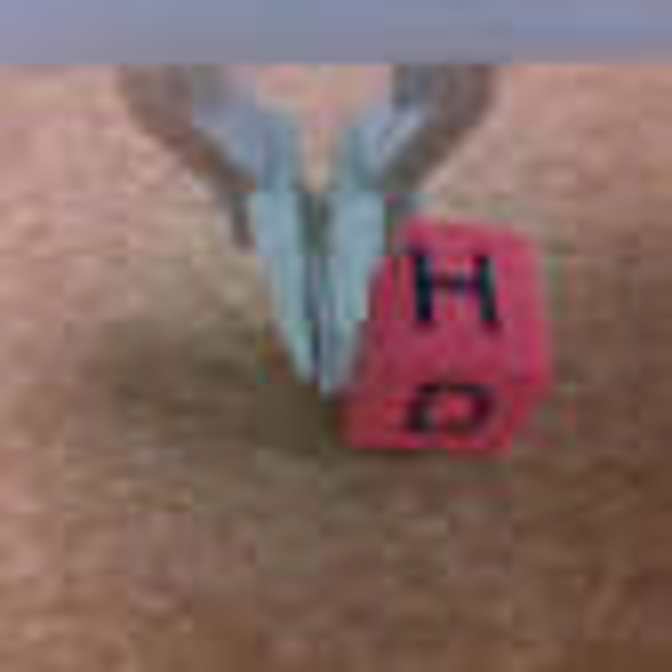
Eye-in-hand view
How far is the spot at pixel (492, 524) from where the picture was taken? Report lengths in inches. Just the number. 6.8
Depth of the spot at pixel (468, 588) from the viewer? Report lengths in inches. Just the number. 6.5
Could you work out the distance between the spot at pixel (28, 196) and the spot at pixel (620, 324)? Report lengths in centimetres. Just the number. 15.5
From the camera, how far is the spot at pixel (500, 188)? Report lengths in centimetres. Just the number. 22.7
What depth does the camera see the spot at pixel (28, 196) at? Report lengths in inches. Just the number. 8.9
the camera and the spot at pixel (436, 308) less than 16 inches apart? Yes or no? Yes
